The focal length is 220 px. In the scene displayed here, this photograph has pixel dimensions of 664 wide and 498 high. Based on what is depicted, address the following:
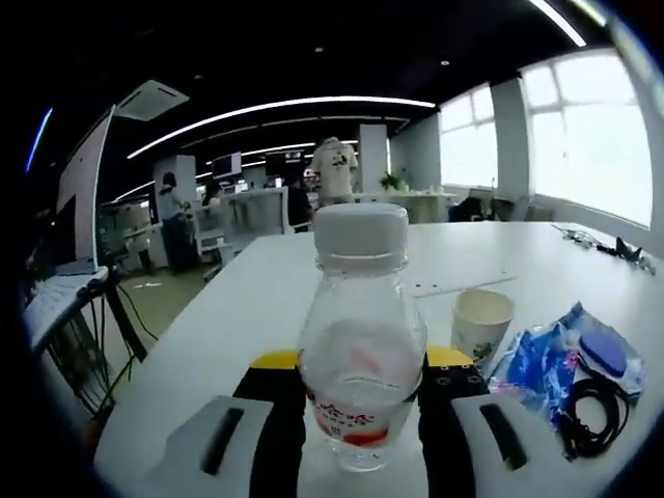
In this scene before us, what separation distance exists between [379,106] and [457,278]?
5.260 metres

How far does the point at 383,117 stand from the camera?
14.887 feet

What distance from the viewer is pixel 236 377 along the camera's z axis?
0.206 m

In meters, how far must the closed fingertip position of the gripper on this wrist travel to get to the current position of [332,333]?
0.058

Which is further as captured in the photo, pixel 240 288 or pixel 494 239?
pixel 494 239

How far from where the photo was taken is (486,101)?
2.325 m

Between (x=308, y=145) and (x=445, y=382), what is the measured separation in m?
6.169

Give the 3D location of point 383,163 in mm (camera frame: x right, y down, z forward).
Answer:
(759, -2368, 5240)

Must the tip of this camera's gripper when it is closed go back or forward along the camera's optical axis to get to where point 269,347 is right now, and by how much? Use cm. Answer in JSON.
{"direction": "forward", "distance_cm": 13.9}

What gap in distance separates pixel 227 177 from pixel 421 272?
3.260 metres

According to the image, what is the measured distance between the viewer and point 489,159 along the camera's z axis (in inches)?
106.18

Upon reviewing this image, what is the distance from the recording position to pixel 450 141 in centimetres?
354.3

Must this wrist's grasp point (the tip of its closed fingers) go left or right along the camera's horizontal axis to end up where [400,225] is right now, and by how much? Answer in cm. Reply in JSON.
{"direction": "right", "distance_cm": 1.7}

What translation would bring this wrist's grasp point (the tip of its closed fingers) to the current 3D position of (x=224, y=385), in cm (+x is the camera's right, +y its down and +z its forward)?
(-14.7, 9.9, 6.6)

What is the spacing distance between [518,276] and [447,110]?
4.424m

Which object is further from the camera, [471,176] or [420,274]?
[471,176]

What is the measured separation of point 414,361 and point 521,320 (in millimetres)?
314

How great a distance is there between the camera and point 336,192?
2453 millimetres

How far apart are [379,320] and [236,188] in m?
3.366

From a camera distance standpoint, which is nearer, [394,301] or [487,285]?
[394,301]

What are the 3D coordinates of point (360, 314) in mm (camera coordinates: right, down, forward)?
(2, 19, 70)

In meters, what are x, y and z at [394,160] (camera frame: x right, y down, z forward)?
(1.191, -2.775, 5.874)

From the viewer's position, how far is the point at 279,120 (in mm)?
4210

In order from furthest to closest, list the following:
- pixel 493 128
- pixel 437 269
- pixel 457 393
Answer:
pixel 493 128, pixel 437 269, pixel 457 393

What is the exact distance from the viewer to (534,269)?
42.9 centimetres

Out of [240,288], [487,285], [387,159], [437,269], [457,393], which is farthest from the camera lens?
[387,159]

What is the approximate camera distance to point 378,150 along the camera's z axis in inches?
202.49
